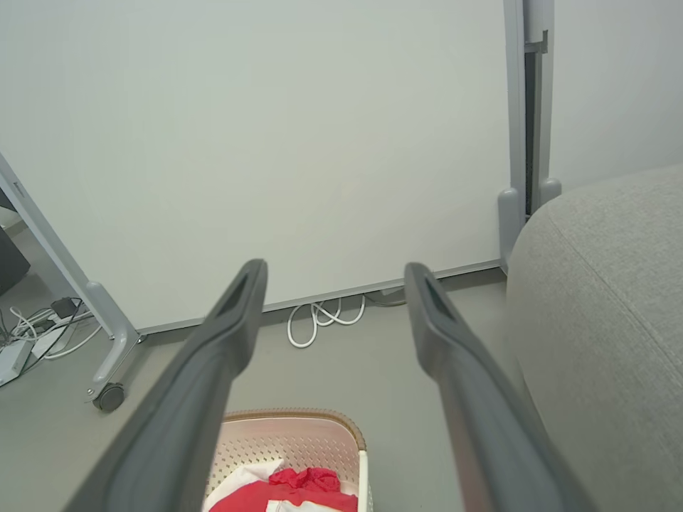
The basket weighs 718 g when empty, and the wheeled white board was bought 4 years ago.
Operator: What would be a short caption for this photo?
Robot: Gripper above a basket of red and white cloth
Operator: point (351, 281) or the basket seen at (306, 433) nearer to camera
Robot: the basket seen at (306, 433)
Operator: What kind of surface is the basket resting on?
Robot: A plain grey floor
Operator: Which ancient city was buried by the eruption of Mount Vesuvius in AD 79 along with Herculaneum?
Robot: Pompeii was buried along with Herculaneum.
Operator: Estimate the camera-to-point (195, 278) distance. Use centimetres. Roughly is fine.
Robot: around 80cm
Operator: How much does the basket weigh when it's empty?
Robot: The basket weighs 718 g when empty.
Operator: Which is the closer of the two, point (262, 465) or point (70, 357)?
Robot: point (262, 465)
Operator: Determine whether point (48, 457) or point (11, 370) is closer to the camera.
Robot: point (48, 457)
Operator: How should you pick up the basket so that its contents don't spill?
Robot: Grip the rim and keep it level
